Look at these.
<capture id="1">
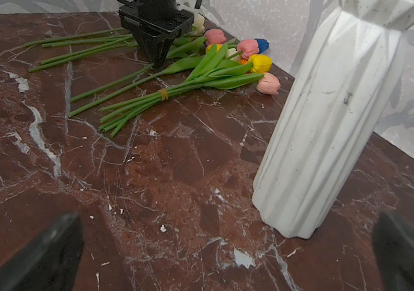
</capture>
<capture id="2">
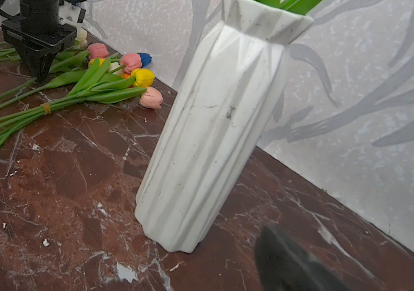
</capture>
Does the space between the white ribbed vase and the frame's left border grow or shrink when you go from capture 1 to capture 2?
Shrink
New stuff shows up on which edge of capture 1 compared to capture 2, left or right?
Left
